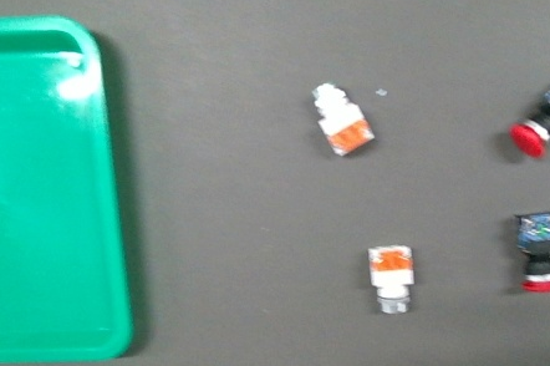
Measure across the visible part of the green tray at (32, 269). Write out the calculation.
Actual size ≈ 33.3 cm
Opposite edges: (35, 16), (35, 360)
Apparent size = 360 - 16 = 344 px
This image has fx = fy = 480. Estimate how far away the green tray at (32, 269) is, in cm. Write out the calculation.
Distance from the camera = focal length * actual size / apparent size = 480 * 33.3 / 344 = 46.5 cm
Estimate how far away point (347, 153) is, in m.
0.48
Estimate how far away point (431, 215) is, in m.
0.48
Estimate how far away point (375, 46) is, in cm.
45.7
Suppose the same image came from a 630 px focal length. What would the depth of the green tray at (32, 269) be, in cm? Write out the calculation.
Distance from the camera = focal length * actual size / apparent size = 630 * 33.3 / 344 = 61.0 cm
